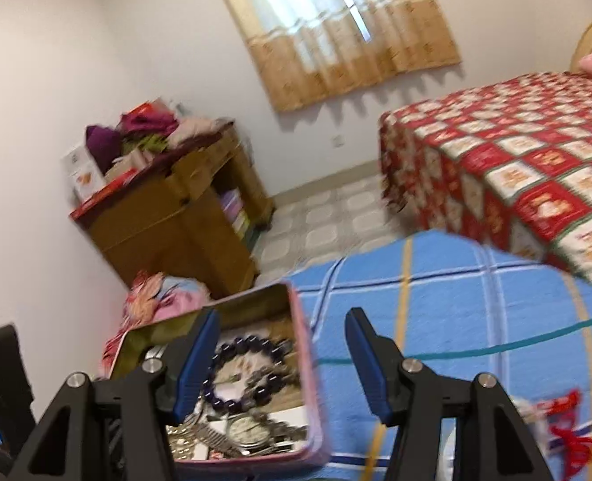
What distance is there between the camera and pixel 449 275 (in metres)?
0.214

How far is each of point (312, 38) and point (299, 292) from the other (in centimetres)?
186.4

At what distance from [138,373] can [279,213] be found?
2061 millimetres

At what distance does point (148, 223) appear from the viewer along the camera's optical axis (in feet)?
3.296

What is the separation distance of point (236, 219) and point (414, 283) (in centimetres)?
146.9

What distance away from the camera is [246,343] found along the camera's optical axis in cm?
23.9

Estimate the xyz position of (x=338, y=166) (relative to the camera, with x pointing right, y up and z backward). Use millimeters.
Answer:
(331, 570, -2047)

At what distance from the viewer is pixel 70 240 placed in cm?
93.8

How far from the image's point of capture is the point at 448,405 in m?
0.063

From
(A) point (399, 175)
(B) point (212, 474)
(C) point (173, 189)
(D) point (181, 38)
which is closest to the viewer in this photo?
(B) point (212, 474)

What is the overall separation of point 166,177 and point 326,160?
136.3 cm

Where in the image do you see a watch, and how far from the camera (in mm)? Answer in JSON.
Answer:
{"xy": [249, 429], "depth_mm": 163}

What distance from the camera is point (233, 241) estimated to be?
132.2cm

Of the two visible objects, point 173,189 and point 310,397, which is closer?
point 310,397

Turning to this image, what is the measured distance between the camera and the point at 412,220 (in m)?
1.349

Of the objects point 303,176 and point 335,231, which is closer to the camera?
point 335,231

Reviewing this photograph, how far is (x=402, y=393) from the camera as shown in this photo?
6.8cm

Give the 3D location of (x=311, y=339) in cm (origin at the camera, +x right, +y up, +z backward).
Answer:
(1.4, -8.4, -22.1)
